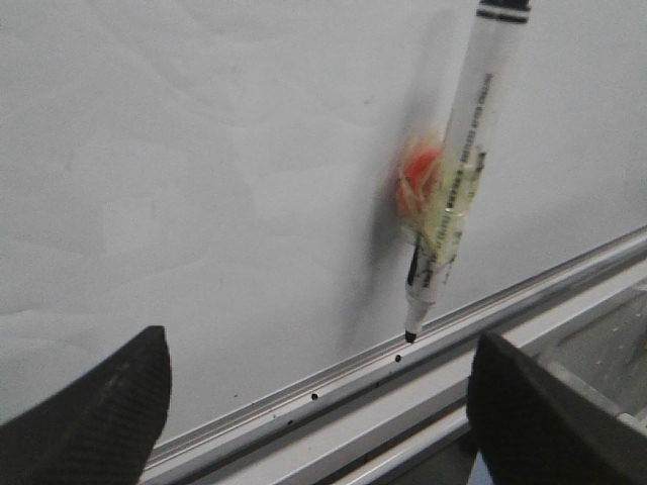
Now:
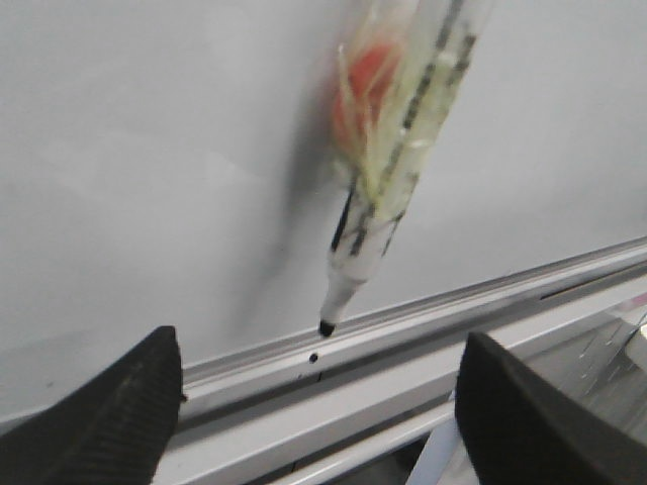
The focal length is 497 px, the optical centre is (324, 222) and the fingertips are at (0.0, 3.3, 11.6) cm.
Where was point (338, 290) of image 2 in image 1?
[416, 311]
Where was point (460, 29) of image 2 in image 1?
[475, 150]
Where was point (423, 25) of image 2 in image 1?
[451, 150]
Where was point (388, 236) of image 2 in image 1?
[447, 272]
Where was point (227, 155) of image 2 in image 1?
[328, 236]
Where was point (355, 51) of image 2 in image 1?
[408, 162]
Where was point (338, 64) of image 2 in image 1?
[397, 171]
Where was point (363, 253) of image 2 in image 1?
[432, 285]
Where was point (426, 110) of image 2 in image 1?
[461, 195]
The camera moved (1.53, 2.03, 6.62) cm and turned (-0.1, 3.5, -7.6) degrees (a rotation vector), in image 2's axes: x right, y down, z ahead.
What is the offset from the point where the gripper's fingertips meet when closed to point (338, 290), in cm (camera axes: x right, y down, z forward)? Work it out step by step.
Same point in image 1: (416, 311)
Lens distortion: small
Without the rotation = (416, 311) rotated by (0.1, -3.5, 7.6) degrees = (373, 319)
Disparity in x = 373 - 338 = 35 px
Pixels from centre = 373 - 324 = 49 px
Depth = (focal length · move right - pixels from centre · move ahead) / disparity = (497 · 1.53 - 49 · 6.62) / 35 = (760.41 - 324.38) / 35 = 436.03 / 35 = 12.5 cm
Right of the camera = (x - centre x) · depth / focal length = (338 - 324) · 12.5 / 497 = 0.4 cm
Down from the camera = (y - centre y) · depth / focal length = (290 - 222) · 12.5 / 497 = 1.7 cm
Offset = (right, down, depth) - fingertips = (0.4, 1.7, 12.5) - (0.0, 3.3, 11.6) = (0.4, -1.6, 0.9) cm
Is that point where the fingertips would close? maybe
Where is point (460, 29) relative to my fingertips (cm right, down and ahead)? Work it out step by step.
Same point in image 1: (475, 150)
Lens distortion: small
Without the rotation = (475, 150) rotated by (0.1, -3.5, 7.6) degrees = (451, 169)
Disparity in y = 169 - 29 = 140 px
Pixels from centre = 169 - 222 = -53 px
Depth = (focal length · move down - pixels from centre · move ahead) / disparity = (497 · 2.03 - (-53) · 6.62) / 140 = (1008.91 - (-350.86)) / 140 = 1359.77 / 140 = 9.7 cm
Right of the camera = (x - centre x) · depth / focal length = (460 - 324) · 9.7 / 497 = 2.7 cm
Down from the camera = (y - centre y) · depth / focal length = (29 - 222) · 9.7 / 497 = -3.8 cm
Offset = (right, down, depth) - fingertips = (2.7, -3.8, 9.7) - (0.0, 3.3, 11.6) = (2.7, -7.1, -1.9) cm
Is that point where the fingertips would close? no
